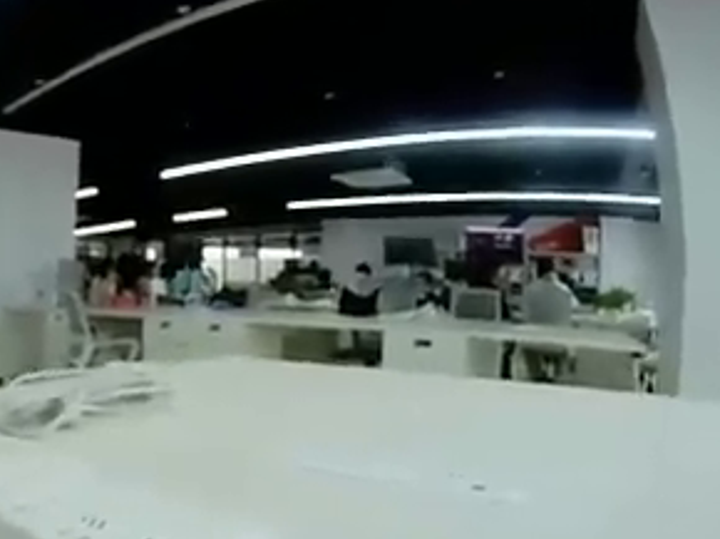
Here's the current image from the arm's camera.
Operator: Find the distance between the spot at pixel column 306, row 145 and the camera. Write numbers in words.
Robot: Four hundred ninety-five centimetres.
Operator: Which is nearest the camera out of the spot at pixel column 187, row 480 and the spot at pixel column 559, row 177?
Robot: The spot at pixel column 187, row 480.
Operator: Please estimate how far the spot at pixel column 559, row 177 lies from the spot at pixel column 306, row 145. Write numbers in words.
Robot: Two hundred fifty-three centimetres.
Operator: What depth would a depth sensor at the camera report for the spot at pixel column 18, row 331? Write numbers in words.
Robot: Three hundred seventy-six centimetres.
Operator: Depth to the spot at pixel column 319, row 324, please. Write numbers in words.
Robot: Two hundred seventy-eight centimetres.
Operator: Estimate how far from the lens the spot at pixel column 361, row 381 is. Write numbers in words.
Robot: Eighty-eight centimetres.
